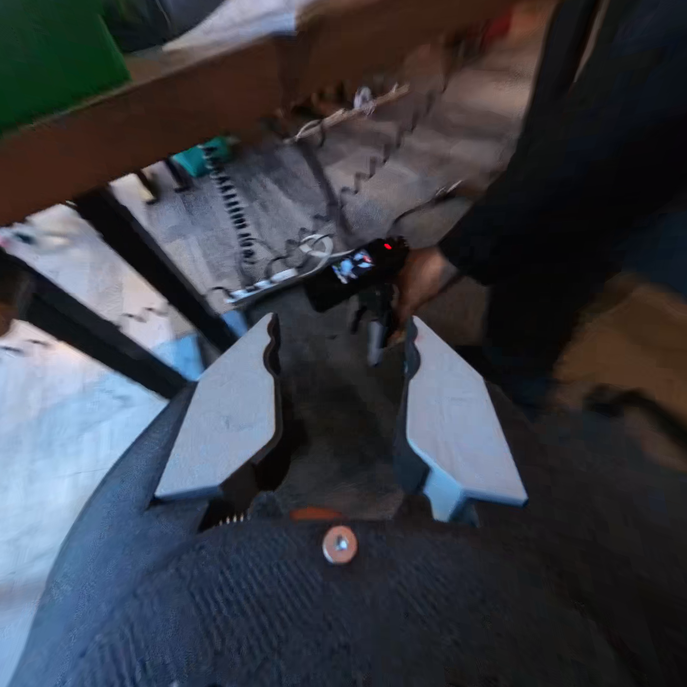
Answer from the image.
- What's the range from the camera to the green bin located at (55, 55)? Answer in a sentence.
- The camera depth at the green bin located at (55, 55) is 14.2 cm.
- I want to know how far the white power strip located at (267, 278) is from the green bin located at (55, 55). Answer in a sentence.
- The actual distance between the white power strip located at (267, 278) and the green bin located at (55, 55) is close to 89.9 cm.
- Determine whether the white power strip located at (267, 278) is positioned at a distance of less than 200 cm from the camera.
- Yes
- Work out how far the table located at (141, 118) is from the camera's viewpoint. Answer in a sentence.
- Relative to the camera, the table located at (141, 118) sits at a depth of 15.4 cm.
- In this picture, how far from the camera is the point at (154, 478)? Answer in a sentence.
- From where the picture was taken, the point at (154, 478) is about 6.4 cm away.
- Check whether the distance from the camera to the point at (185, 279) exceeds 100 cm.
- No
